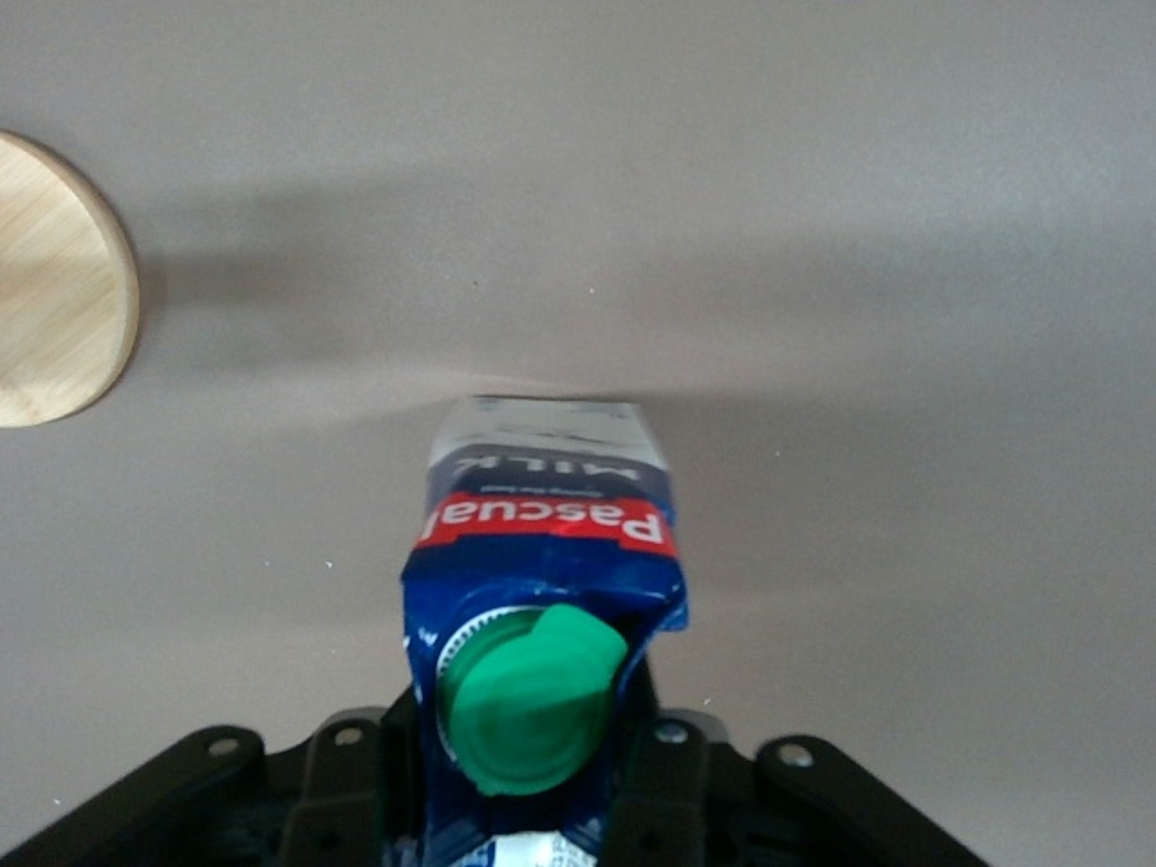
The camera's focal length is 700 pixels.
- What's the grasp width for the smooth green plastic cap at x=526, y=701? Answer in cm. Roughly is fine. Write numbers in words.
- Three centimetres
